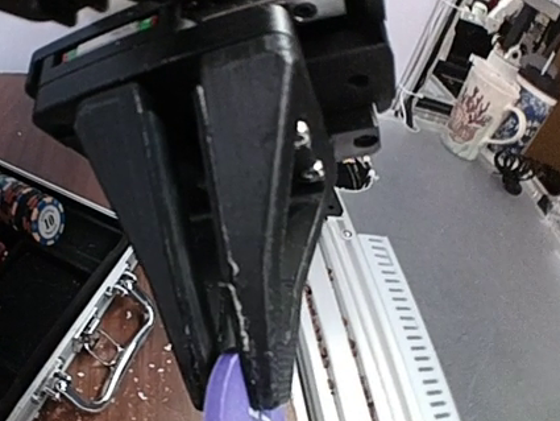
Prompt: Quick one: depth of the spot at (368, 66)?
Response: Approx. 11.2 centimetres

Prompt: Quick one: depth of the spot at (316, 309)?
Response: Approx. 38.5 centimetres

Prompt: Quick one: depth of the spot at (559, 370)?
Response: Approx. 41.5 centimetres

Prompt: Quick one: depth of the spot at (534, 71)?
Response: Approx. 64.9 centimetres

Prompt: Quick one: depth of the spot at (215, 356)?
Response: Approx. 9.5 centimetres

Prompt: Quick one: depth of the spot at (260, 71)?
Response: Approx. 8.8 centimetres

